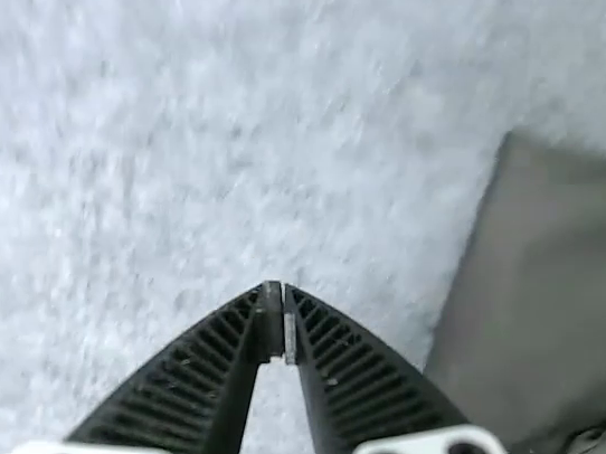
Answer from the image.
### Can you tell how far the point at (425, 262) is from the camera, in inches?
8.7 inches

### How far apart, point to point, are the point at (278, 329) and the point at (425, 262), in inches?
4.6 inches

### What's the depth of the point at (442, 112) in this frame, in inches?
7.7 inches

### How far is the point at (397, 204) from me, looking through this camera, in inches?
8.3 inches

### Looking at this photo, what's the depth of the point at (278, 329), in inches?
4.7 inches

